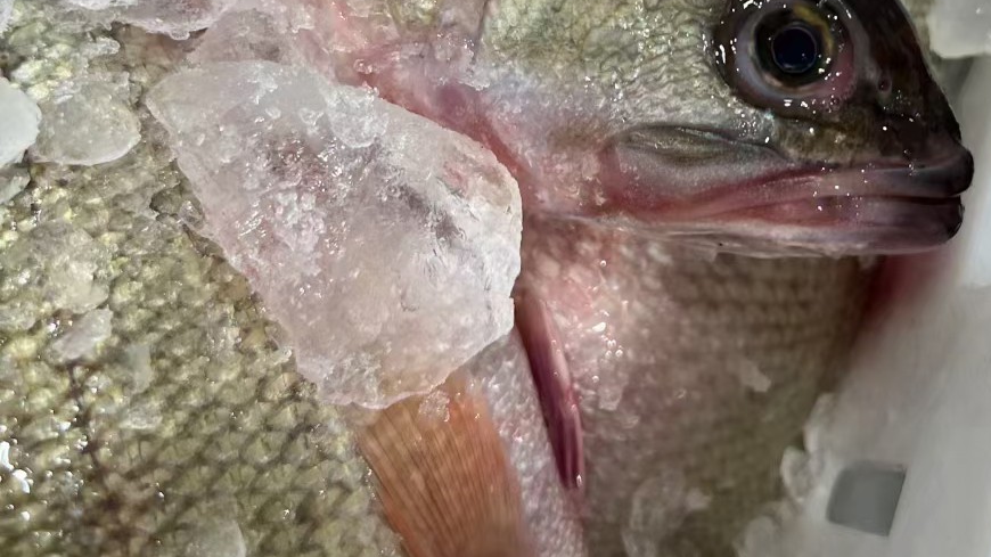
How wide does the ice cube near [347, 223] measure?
2.9 cm

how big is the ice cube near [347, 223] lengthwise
4.8 cm

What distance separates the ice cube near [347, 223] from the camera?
23.3 cm

